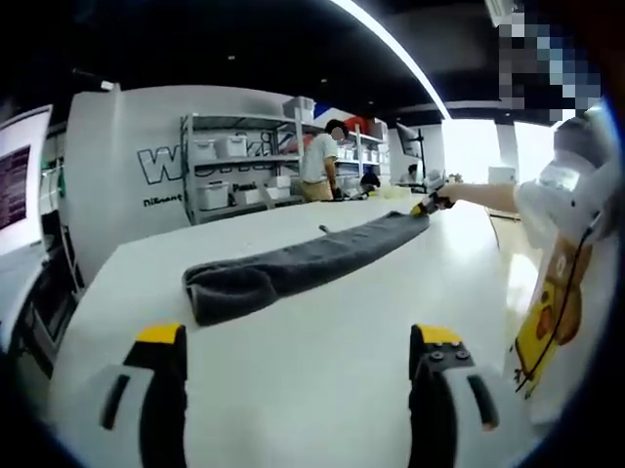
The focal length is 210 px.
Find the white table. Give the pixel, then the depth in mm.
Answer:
(322, 380), 149 mm

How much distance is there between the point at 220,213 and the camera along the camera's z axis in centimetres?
217.9

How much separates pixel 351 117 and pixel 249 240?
16.221 ft

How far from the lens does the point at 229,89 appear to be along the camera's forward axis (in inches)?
95.73

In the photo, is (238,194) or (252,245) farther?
(238,194)

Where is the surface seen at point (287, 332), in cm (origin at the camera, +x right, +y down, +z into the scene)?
(-2.4, 11.4, 21.9)

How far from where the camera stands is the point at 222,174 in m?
2.437

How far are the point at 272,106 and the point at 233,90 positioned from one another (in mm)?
774

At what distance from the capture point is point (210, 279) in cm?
30.9

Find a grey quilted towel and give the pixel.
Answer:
(293, 263)

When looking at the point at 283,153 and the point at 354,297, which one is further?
the point at 283,153

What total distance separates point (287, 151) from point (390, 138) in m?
3.610

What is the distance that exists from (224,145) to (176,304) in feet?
7.695

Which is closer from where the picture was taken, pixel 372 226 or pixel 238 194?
pixel 372 226

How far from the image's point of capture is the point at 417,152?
2.137m

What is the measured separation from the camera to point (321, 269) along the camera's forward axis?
343 millimetres

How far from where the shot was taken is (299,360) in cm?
17.6

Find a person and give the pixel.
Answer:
(317, 161)

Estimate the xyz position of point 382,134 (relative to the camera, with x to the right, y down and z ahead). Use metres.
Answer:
(1.978, -2.687, 4.772)

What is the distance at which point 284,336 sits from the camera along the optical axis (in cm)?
21.3
